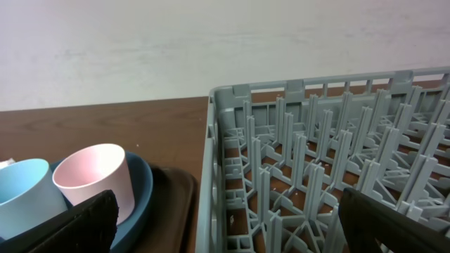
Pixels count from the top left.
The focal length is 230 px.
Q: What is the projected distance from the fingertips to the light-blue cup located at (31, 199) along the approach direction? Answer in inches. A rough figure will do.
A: 4 in.
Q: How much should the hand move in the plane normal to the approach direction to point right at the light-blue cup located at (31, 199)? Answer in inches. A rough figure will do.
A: Left: 8 in / down: 4 in.
